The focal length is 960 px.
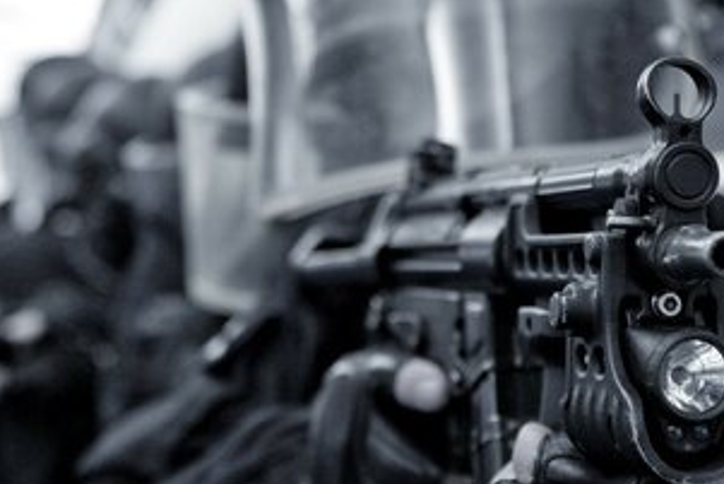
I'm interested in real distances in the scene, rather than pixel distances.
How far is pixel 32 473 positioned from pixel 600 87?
2142 mm

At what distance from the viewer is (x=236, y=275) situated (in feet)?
5.02

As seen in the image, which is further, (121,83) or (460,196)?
(121,83)

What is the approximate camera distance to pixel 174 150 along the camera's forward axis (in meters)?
2.01

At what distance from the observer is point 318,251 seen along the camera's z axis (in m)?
0.95

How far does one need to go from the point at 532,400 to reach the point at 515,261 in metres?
0.09

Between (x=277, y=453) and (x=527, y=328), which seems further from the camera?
(x=277, y=453)

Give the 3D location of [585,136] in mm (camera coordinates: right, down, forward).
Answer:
(203, -96, 876)

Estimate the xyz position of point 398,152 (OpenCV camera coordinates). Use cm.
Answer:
(3, -8, 91)

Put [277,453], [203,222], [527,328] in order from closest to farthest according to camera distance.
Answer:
[527,328] < [277,453] < [203,222]

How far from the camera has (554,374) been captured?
0.57 metres

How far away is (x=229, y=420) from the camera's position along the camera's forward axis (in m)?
1.20

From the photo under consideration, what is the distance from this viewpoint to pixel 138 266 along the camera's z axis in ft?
6.89

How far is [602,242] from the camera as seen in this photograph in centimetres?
45

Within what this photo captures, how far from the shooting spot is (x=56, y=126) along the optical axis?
3.32 m

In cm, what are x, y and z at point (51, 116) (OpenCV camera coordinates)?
(-107, -43, 332)

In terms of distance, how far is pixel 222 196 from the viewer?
1537 millimetres

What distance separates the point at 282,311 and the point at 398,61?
34 cm

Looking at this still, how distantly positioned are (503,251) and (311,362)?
1.65ft

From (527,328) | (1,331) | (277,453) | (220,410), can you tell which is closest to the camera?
(527,328)

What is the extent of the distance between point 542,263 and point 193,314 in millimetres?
1308

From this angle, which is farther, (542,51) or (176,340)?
(176,340)

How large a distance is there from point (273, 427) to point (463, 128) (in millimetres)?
358
